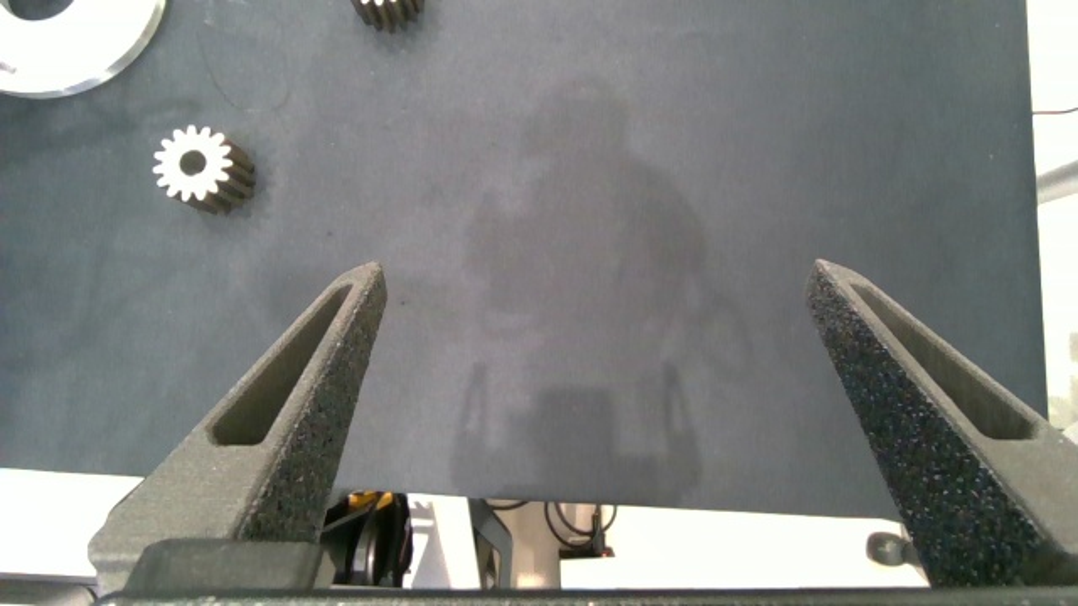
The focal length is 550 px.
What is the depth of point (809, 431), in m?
0.297
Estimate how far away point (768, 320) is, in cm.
30.4
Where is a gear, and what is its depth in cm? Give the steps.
Position in the image: (204, 167)
Edges: (189, 205), (221, 134)
Apparent span = √((221 − 189)² + (205 − 134)²) = 78 px
Actual span ≈ 4.2 cm
Distance = focal length × actual span ÷ apparent span = 550 × 4.2 ÷ 78 = 29.6 cm
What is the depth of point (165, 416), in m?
0.300
